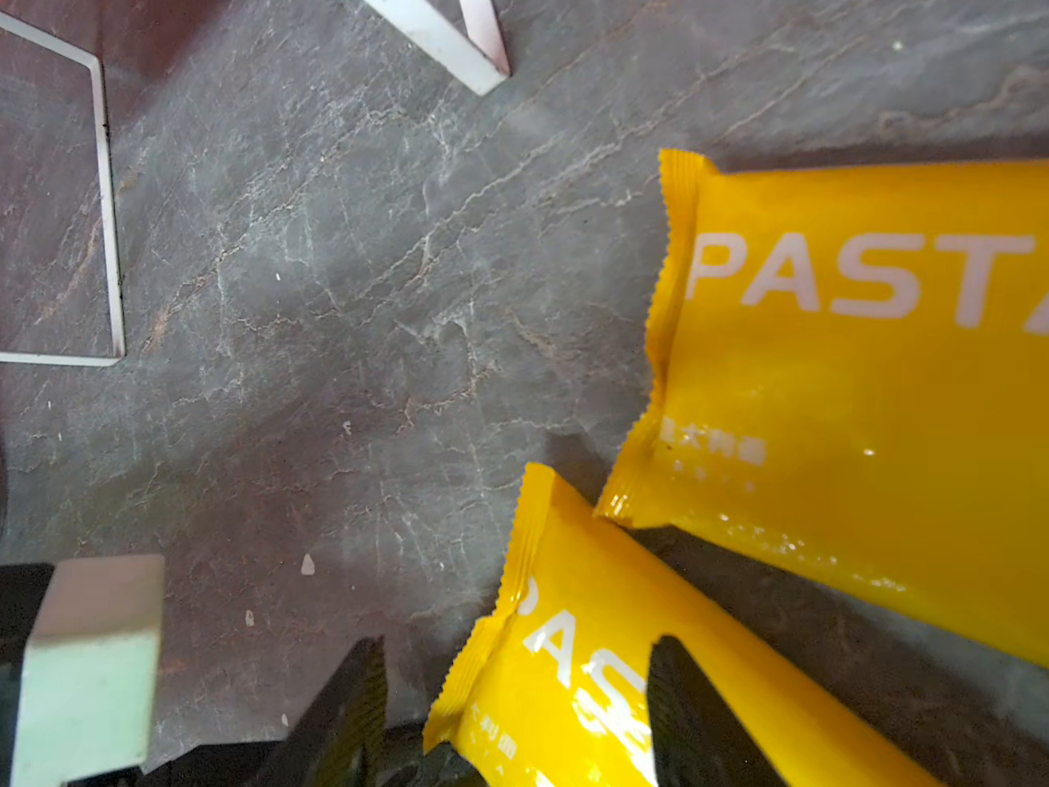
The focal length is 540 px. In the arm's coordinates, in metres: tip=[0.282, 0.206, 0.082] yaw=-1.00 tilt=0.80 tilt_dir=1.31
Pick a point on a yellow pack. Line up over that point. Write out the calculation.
Yellow pack: at (967, 403)
Where the gripper would land: (609, 598)
Error right in the image ≈ 0.069 m
Error up in the image ≈ 0.043 m
Image right, in the arm's axes = (cos(yaw), sin(yaw)) = (cos(-1.00), sin(-1.00)) = (0.540, -0.841)
Image up, in the arm's axes = (-sin(yaw), cos(yaw)) = (0.841, 0.540)
Move = error right * image right + error up * image up = 0.069 * (0.540, -0.841) + 0.043 * (0.841, 0.540) = (0.073, -0.035) m
New position = tip + move = (0.282, 0.206) + (0.073, -0.035) = (0.355, 0.171) m
Distance to move = sqrt(0.073^2 + (-0.035)^2) = 0.081 m
Lined up before the move (within 0.02 m)? 0.081 >= 0.02, so no
